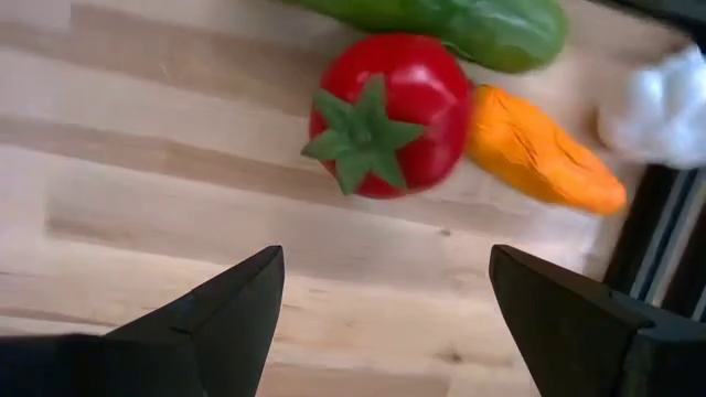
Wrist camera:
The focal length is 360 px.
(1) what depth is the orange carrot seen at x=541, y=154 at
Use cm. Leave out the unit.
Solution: 17.7
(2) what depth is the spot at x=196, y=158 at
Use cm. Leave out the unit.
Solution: 18.4
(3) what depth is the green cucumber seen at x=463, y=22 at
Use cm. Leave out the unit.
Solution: 15.4
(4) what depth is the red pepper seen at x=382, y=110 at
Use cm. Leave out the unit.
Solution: 12.7
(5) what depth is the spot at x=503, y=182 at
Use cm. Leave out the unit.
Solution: 21.3
